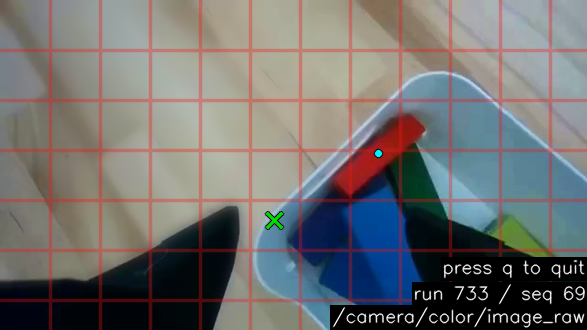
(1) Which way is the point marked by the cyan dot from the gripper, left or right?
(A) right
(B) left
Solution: A
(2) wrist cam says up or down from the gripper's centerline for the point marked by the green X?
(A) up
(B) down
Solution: B
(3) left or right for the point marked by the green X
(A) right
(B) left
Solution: B
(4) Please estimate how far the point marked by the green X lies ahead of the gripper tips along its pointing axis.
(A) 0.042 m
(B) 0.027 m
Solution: B
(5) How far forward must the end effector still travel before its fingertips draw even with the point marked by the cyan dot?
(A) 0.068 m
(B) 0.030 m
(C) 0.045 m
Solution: A
